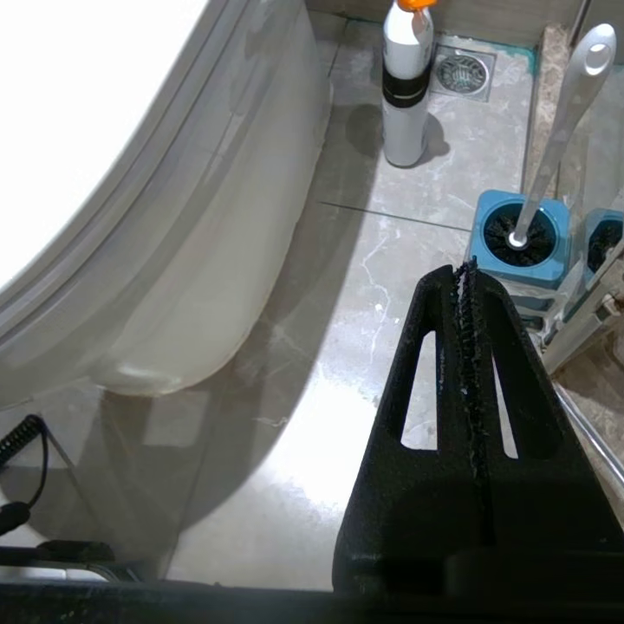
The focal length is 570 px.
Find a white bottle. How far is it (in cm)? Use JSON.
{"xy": [410, 31], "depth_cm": 66.3}
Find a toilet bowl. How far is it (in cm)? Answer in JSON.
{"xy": [82, 154], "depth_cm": 32.7}
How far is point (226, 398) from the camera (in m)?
0.712
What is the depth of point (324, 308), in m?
0.760
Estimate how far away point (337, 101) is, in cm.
89.4
